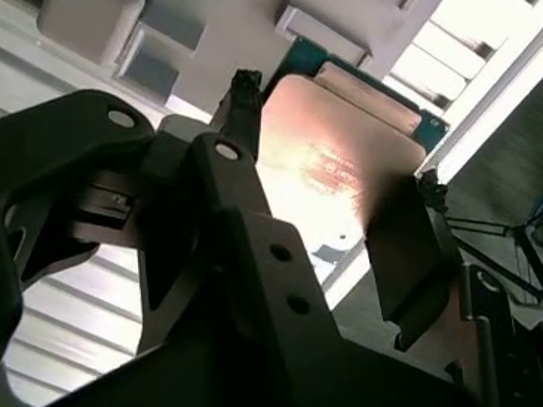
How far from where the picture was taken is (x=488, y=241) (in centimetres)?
138.5

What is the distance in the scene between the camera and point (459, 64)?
0.359 metres

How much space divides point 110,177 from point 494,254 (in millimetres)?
1423

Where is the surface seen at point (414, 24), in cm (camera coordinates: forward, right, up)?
(33.8, 8.3, 10.4)

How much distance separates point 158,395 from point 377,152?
0.306 feet

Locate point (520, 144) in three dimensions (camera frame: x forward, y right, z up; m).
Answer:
(1.338, 0.572, 0.135)

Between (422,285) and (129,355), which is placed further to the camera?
(129,355)

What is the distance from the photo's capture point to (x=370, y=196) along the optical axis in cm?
15.2

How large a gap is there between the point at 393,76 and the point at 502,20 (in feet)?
0.231

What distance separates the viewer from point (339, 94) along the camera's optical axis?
13.7 centimetres

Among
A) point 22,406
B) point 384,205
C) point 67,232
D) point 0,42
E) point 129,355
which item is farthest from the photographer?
point 129,355

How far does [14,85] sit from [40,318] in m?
0.205

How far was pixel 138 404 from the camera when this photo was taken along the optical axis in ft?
0.212

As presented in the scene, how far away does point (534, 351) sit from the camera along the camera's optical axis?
0.098m

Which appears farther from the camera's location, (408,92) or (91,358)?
(91,358)

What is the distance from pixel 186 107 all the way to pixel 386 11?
13.7 cm

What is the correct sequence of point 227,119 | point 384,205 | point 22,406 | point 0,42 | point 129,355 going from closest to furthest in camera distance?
point 22,406, point 227,119, point 384,205, point 0,42, point 129,355

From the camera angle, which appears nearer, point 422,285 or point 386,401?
point 386,401

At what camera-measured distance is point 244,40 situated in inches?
13.68

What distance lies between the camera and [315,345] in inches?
2.88

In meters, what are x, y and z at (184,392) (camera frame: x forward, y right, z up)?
(0.069, -0.010, -0.022)

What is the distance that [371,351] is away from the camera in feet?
0.283

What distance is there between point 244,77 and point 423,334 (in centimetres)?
7.2
